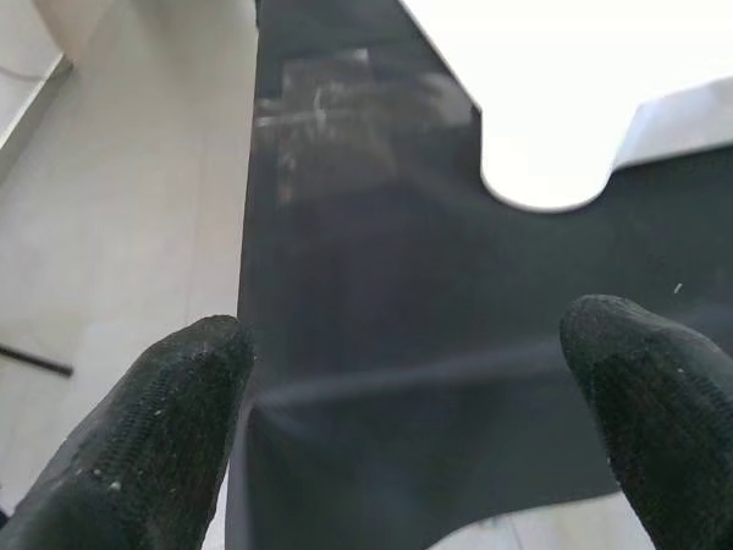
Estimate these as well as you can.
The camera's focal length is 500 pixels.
estimated depth of the point at (102, 312) (inches): 40.7
the mat @ (384, 346) z distance from camera (inches): 9.2
camera depth of the point at (153, 401) (inches): 2.7
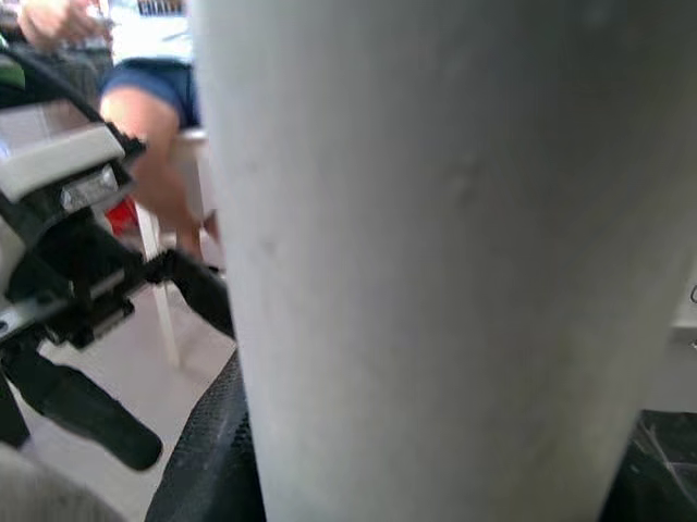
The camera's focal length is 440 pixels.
estimated depth of the leg @ (436, 261) (inches): 1.8
the point at (93, 415) z distance from camera (inches): 6.5
camera depth of the point at (662, 36) (inches): 1.5
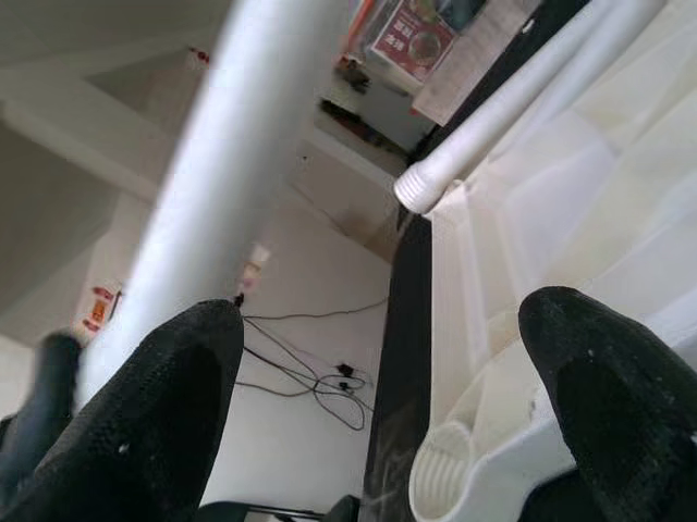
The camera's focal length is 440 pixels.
estimated depth of the empty corner socket @ (445, 479) (inches): 8.8
the point at (630, 434) z distance from camera (inches): 2.6
camera depth of the point at (269, 137) (inches): 6.1
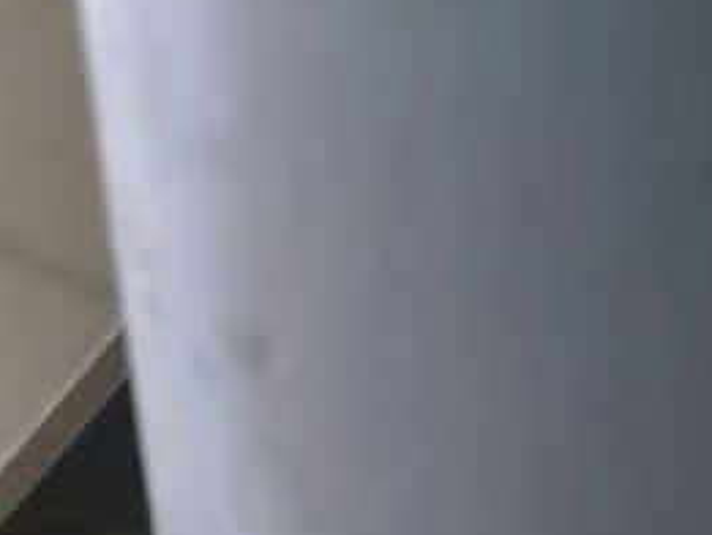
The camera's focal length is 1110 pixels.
estimated depth of the point at (612, 315) (inches): 1.7
the point at (598, 432) z distance from camera (inches): 1.8
camera depth of the point at (645, 227) (inches): 1.7
